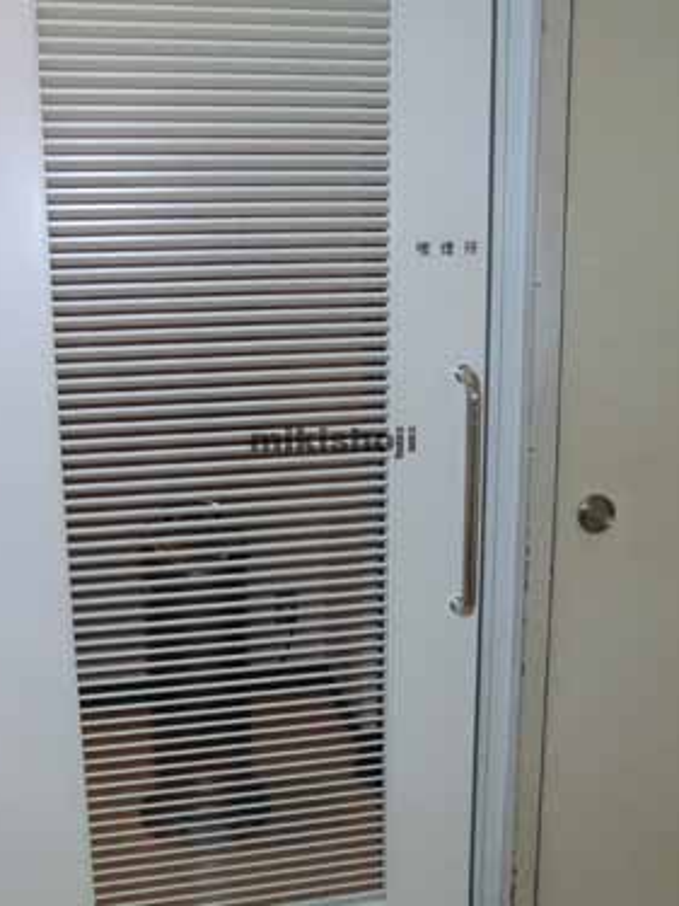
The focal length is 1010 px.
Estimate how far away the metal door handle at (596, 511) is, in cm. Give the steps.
Opposite edges: (595, 493), (595, 535)
True size ≈ 7.8 cm
Apparent size = 535 - 493 = 42 px
Distance from the camera = focal length × true size / apparent size = 1010 × 7.8 / 42 = 187.6 cm
